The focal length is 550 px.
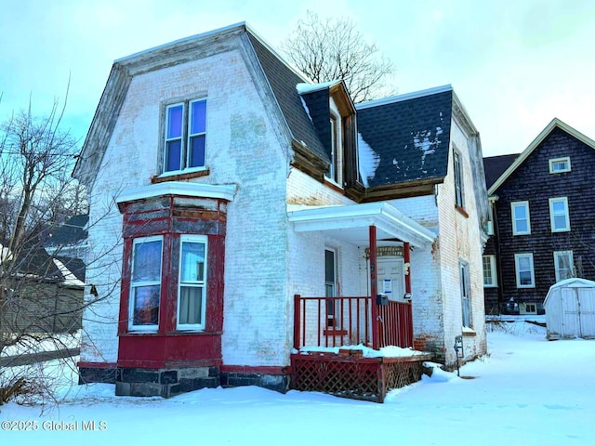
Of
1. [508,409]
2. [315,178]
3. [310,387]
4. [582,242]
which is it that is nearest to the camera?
[508,409]

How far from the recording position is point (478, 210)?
17.3 m

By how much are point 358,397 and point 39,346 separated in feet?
15.8

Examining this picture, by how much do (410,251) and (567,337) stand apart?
11.3 meters

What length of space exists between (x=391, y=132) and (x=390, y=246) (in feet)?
9.51

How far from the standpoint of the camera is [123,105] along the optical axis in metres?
12.2

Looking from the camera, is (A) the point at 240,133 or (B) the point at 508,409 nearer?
(B) the point at 508,409

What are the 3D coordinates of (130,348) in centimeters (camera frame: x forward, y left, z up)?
(959, 291, -219)

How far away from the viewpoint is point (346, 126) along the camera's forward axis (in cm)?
1302

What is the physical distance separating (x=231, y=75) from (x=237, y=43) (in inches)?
26.4

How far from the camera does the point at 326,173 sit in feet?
39.0

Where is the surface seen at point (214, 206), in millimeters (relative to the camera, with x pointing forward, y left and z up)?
(10164, 1537, 301)

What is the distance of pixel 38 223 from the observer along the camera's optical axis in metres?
6.61

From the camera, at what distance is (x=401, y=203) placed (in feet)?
41.3

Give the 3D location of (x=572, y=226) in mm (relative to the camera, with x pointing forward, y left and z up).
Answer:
(26672, -13319, -158)

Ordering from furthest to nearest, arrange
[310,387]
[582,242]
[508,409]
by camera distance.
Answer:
1. [582,242]
2. [310,387]
3. [508,409]

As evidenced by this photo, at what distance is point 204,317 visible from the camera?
984cm

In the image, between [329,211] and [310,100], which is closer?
[329,211]

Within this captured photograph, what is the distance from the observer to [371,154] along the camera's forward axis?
13.4m

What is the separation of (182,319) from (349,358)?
2966mm

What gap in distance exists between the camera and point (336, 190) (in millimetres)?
11969

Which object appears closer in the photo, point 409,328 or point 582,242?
point 409,328

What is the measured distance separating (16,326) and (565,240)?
26.1 m
